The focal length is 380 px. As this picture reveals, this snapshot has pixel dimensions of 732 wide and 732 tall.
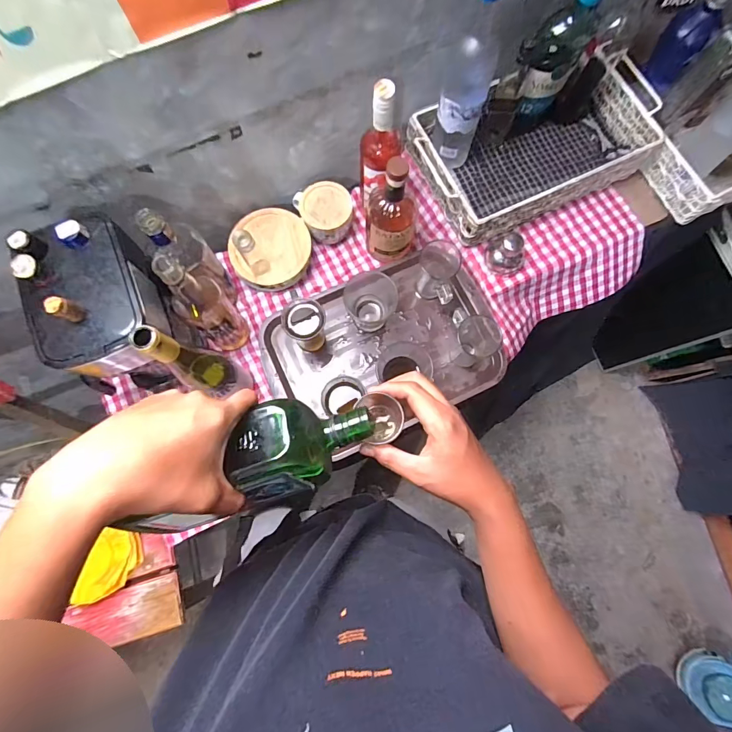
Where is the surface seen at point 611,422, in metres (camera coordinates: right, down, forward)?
(0.882, 0.204, 1.384)

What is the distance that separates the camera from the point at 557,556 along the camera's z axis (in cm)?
130.0

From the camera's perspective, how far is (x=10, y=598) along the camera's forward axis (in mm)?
211

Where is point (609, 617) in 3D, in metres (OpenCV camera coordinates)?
(0.783, 0.809, 1.237)

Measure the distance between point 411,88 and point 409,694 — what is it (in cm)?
79.4

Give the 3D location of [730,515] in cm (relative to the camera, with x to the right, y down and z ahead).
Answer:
(120.2, 49.4, 127.0)

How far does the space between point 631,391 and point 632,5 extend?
116.4 centimetres

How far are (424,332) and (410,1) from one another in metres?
0.487

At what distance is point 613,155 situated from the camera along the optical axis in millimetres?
763

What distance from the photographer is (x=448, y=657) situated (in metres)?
0.249

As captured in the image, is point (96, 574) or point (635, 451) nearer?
point (96, 574)

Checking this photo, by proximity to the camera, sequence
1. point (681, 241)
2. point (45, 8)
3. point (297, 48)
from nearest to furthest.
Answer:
point (45, 8) < point (297, 48) < point (681, 241)

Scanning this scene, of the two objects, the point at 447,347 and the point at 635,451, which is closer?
the point at 447,347

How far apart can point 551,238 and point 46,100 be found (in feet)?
2.552

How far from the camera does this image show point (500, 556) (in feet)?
1.147

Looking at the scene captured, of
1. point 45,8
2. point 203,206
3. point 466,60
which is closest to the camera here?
point 45,8

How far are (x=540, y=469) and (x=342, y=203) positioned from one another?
1142 millimetres

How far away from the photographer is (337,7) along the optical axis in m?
0.477

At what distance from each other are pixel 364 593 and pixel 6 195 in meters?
0.646

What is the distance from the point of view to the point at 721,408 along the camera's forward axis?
115.4 cm

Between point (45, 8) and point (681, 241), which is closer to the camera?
point (45, 8)

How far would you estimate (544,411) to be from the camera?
4.558ft

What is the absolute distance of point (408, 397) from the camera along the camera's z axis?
348mm
